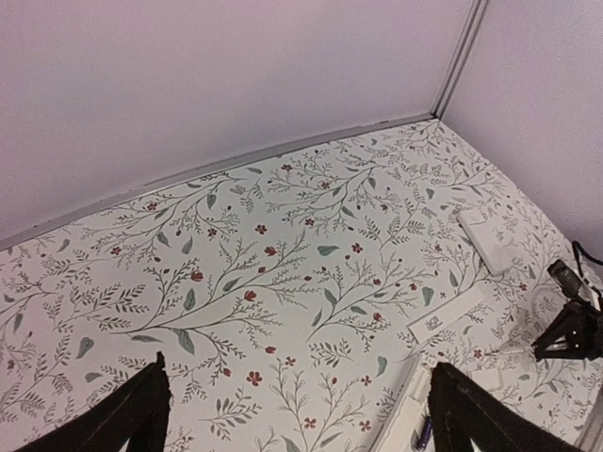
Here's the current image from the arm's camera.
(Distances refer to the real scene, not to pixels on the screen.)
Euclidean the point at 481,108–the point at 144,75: 0.780 m.
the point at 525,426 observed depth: 0.052 m.
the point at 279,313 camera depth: 0.383 m.
